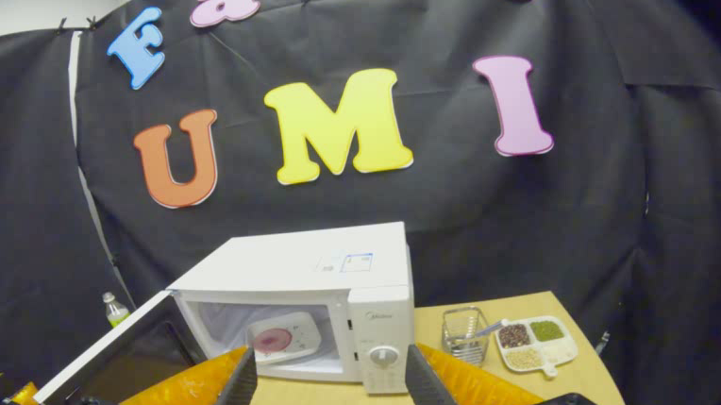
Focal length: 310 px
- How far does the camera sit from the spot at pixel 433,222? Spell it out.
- seventy-nine centimetres
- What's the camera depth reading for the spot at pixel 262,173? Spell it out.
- eighty centimetres
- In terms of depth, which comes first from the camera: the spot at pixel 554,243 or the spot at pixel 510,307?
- the spot at pixel 510,307
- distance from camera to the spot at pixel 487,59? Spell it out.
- sixty-nine centimetres
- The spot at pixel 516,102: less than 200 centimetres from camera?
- yes
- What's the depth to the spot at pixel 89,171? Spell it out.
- eighty-one centimetres
